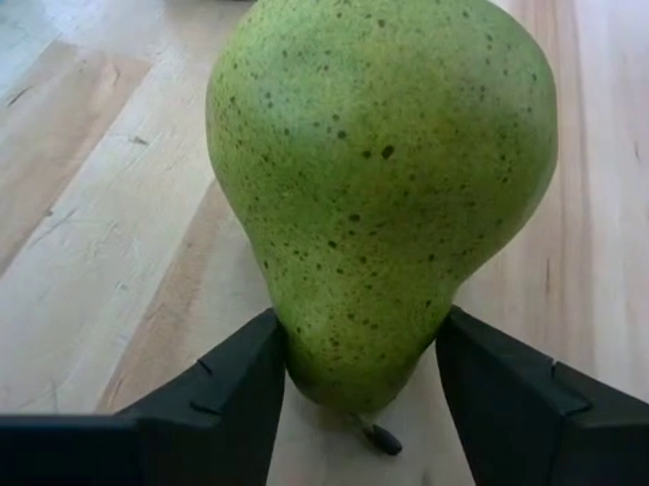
What's the 3D distance point (175, 371) to point (448, 53)?
Options: 6.4 inches | 3.8 inches | 2.3 inches
3.8 inches
What's the 3D distance point (540, 326) to point (315, 394)?
Options: 13.3 inches | 29.1 inches | 6.1 inches | 2.8 inches
2.8 inches
What's the 3D distance point (315, 68) to point (534, 257)?
Options: 4.0 inches | 8.7 inches | 1.8 inches
4.0 inches
